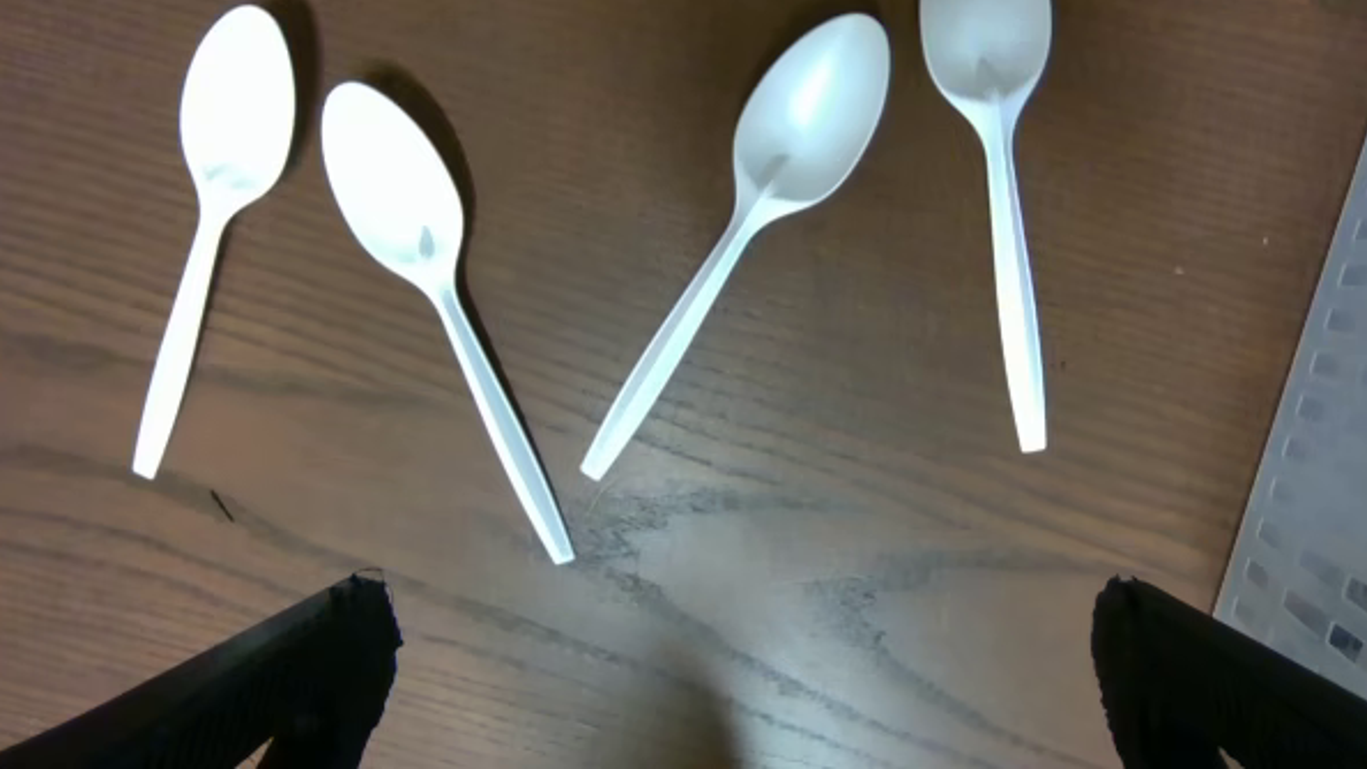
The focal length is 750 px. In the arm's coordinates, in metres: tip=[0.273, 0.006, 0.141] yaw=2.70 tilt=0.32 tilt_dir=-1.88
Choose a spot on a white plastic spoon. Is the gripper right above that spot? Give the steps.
White plastic spoon: at (813, 109)
Going straight down, the gripper lands at: (751, 394)
Error right in the image: about 0.017 m
Error up in the image: about 0.089 m
Image right, in the arm's axes = (cos(yaw), sin(yaw)) = (cos(2.70), sin(2.70)) = (-0.904, 0.427)
Image up, in the arm's axes = (-sin(yaw), cos(yaw)) = (-0.427, -0.904)
Move = error right * image right + error up * image up = 0.017 * (-0.904, 0.427) + 0.089 * (-0.427, -0.904) = (-0.053, -0.073) m
Goal = tip + move = (0.273, 0.006) + (-0.053, -0.073) = (0.220, -0.067) m
Distance to move = sqrt((-0.053)^2 + (-0.073)^2) = 0.090 m
Lined up (within 0.02 m)? 0.090 >= 0.02, so no
